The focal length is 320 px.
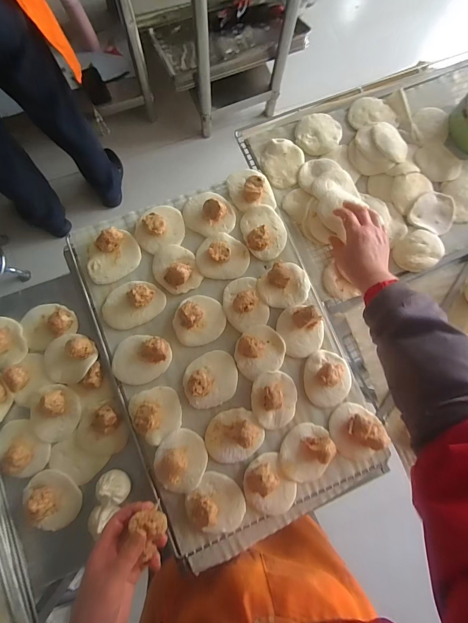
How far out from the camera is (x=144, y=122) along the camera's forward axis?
1.534 metres

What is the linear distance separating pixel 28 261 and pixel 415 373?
147.3cm

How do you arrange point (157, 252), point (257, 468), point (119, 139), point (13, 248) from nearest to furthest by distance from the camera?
point (257, 468) < point (157, 252) < point (13, 248) < point (119, 139)

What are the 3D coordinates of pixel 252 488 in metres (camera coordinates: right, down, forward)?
(0.030, 0.292, 0.523)

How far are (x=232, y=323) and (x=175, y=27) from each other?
4.845 feet

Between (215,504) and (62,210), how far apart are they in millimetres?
1299

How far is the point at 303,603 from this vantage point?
0.422 metres

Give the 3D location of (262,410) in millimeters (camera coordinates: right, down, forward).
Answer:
(51, 175, 557)

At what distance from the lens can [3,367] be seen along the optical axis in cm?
55.5

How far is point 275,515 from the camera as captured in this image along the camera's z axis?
0.533m

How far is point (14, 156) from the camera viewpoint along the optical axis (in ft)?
3.528

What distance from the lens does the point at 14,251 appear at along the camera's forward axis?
4.247 feet

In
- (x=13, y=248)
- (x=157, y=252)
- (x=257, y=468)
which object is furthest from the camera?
(x=13, y=248)

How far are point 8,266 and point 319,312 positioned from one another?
4.275 feet

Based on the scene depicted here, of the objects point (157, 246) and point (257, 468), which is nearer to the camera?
point (257, 468)

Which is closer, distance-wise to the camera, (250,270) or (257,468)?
(257,468)

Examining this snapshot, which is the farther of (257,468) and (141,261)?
(141,261)

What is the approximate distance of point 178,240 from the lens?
60.3 centimetres

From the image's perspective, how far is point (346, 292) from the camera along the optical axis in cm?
59.8

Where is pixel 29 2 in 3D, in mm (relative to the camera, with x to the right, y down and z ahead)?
(-442, -668, 683)

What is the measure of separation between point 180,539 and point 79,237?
553 millimetres

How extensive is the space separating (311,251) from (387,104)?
1.192 feet

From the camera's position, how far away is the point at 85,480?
0.548 meters
